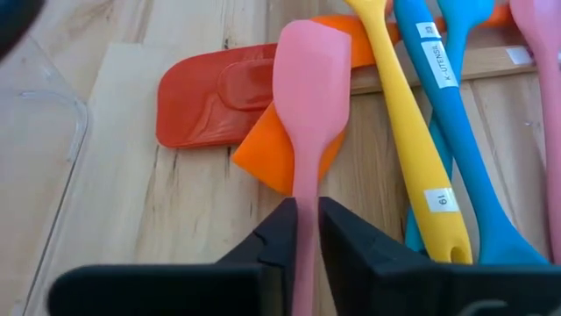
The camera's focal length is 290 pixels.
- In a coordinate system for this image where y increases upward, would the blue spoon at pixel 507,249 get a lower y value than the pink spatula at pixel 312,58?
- Yes
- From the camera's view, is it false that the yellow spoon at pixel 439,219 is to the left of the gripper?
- Yes
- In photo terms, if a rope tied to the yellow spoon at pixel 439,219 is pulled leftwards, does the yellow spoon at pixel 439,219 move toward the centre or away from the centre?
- Toward the centre
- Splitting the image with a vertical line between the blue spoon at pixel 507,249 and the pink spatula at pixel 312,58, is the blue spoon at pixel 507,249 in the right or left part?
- Right
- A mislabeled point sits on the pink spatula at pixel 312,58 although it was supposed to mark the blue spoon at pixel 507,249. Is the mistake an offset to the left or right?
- Left
